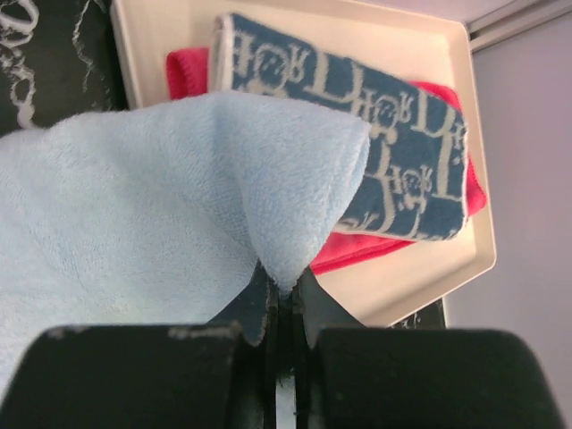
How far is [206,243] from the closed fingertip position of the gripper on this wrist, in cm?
3.5

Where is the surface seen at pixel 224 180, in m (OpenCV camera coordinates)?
(-0.025, -0.015, 0.136)

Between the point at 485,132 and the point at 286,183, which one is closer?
the point at 286,183

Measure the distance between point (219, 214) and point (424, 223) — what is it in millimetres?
218

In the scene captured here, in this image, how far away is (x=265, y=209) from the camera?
11.8 centimetres

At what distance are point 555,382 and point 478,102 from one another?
348 millimetres

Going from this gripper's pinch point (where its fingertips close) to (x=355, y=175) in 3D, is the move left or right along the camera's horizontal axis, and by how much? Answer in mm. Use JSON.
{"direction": "right", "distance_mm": 25}

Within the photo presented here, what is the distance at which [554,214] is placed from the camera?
1.263 ft

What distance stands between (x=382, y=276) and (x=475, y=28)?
30.4 cm

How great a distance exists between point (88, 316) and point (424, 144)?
11.16 inches

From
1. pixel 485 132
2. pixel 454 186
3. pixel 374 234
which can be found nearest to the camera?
pixel 374 234

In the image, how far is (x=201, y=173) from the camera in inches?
5.48

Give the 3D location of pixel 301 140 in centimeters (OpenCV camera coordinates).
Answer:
(0.4, -2.7, 12.1)

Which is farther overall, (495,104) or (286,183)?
(495,104)

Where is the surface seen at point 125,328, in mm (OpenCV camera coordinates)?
(-16, 11, 34)

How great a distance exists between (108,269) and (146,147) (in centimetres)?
6.3

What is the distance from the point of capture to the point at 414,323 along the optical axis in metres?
0.41

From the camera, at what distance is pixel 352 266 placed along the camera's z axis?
31.7 cm

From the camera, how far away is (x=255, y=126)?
12.6 centimetres

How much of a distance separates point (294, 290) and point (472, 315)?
18.38 inches

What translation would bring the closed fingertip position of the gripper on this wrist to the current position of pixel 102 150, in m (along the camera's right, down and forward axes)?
(-0.080, -0.049, 0.003)

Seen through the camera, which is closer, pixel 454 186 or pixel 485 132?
pixel 454 186

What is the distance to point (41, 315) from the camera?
0.562ft

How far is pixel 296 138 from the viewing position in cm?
12.1

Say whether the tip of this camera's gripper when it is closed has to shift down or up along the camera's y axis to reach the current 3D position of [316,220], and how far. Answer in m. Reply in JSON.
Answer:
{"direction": "up", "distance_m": 0.019}

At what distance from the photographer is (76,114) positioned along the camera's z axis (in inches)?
8.86

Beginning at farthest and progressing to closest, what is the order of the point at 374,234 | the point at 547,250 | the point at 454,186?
the point at 547,250 → the point at 454,186 → the point at 374,234
